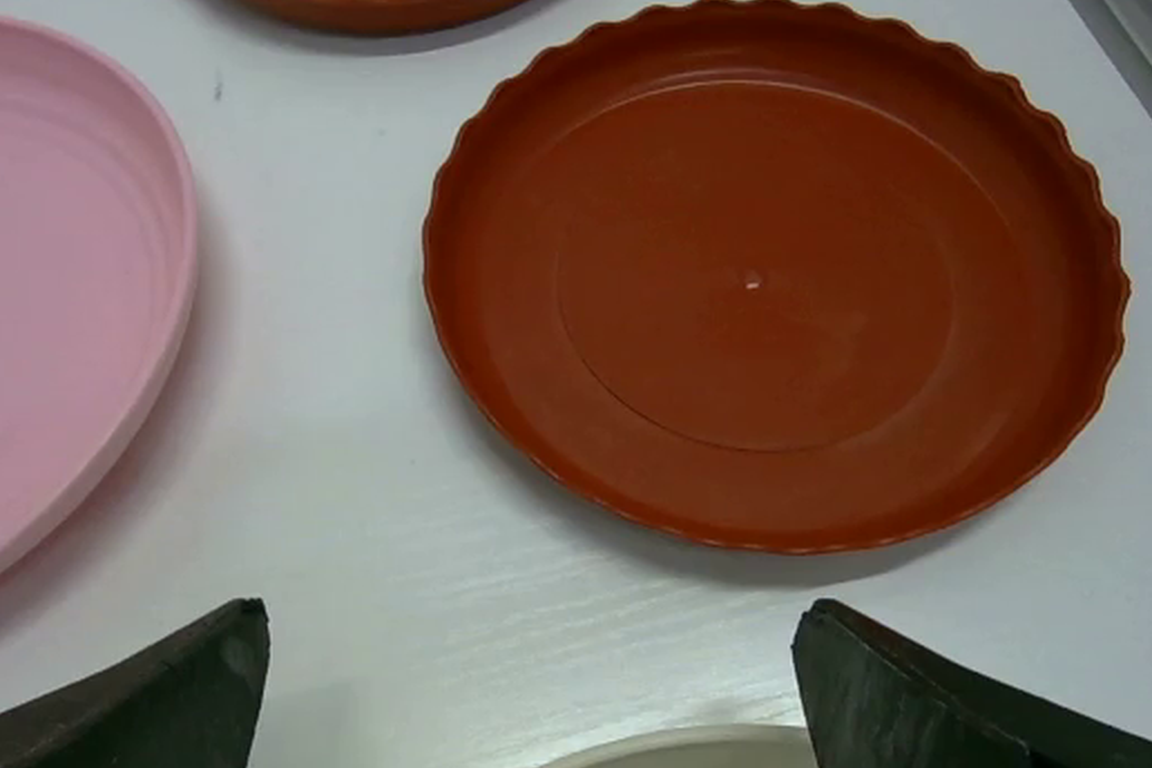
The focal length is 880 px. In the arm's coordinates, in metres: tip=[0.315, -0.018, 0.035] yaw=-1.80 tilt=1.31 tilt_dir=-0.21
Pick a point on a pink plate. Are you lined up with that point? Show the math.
Pink plate: at (7, 251)
Where the gripper would land, going straight down: (549, 690)
Gap right in the image ≈ -0.152 m
Gap up in the image ≈ 0.127 m
Image right, in the arm's axes = (cos(yaw), sin(yaw)) = (cos(-1.80), sin(-1.80)) = (-0.227, -0.974)
Image up, in the arm's axes = (-sin(yaw), cos(yaw)) = (0.974, -0.227)
Move = gap right × image right + gap up × image up = -0.152 × (-0.227, -0.974) + 0.127 × (0.974, -0.227) = (0.158, 0.119) m
New position = tip + move = (0.315, -0.018) + (0.158, 0.119) = (0.473, 0.101) m
Distance to move = √(0.158² + 0.119²) = 0.198 m
Lined up (within 0.02 m)? 0.198 ≥ 0.02, so no
